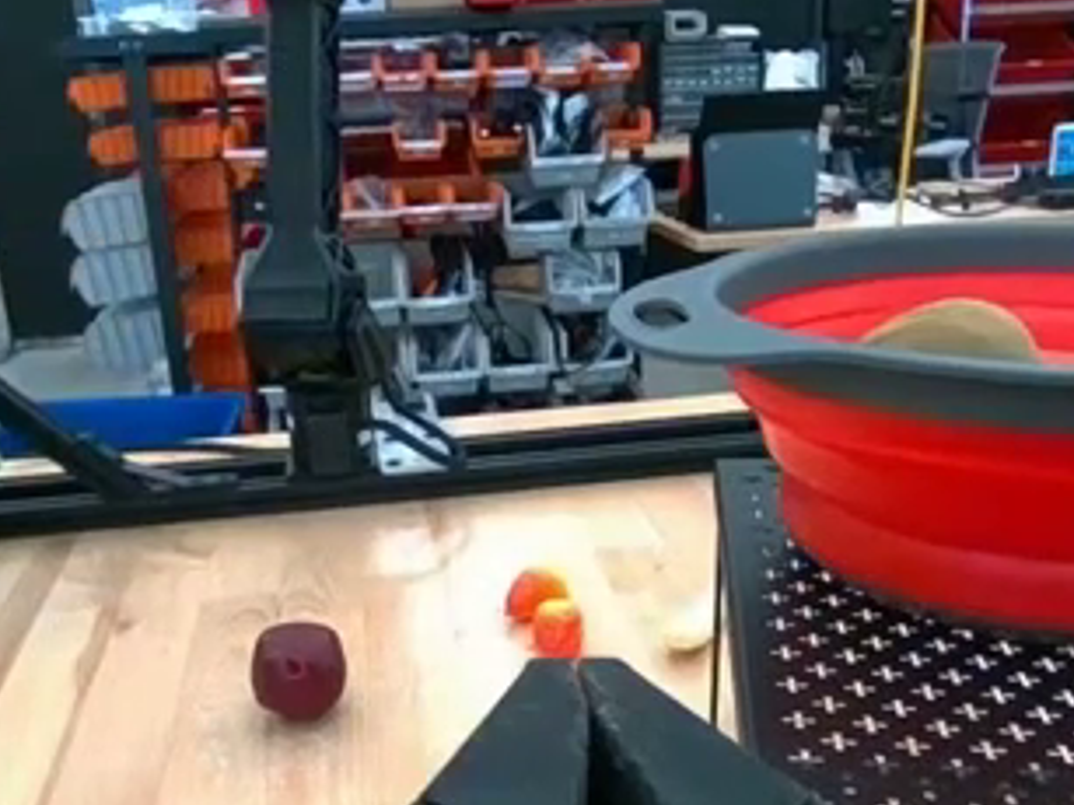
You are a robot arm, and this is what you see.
**gripper aperture needed for the dark red round fruit in centimeters? A rough figure will do.**
About 4 cm.

**What's the depth of the dark red round fruit in this frame in centimeters? A rough figure will do.**
About 52 cm.

